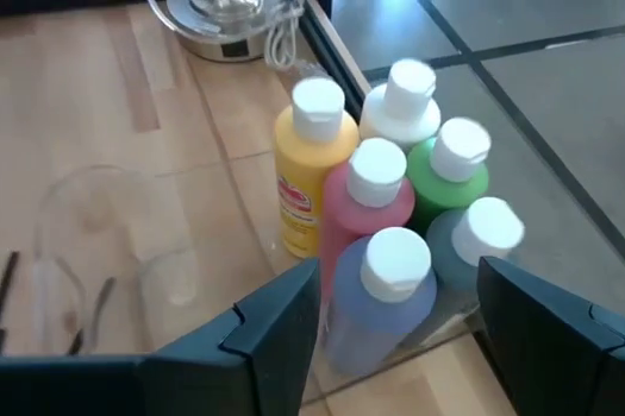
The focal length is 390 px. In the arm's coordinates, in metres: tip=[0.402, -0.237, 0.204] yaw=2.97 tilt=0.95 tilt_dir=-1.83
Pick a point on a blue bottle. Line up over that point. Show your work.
Blue bottle: pixel (392, 285)
Where the gripper would land: (351, 391)
Gap right in the image ≈ 0.003 m
Gap up in the image ≈ 0.016 m
Image right, in the arm's axes = (cos(yaw), sin(yaw)) = (cos(2.97), sin(2.97)) = (-0.985, 0.171)
Image up, in the arm's axes = (-sin(yaw), cos(yaw)) = (-0.171, -0.985)
Move = gap right × image right + gap up × image up = 0.003 × (-0.985, 0.171) + 0.016 × (-0.171, -0.985) = (-0.006, -0.015) m
New position = tip + move = (0.402, -0.237) + (-0.006, -0.015) = (0.396, -0.252) m
Distance to move = √((-0.006)² + (-0.015)²) = 0.016 m
Lined up before moving (within 0.02 m)? 0.016 < 0.02, so yes
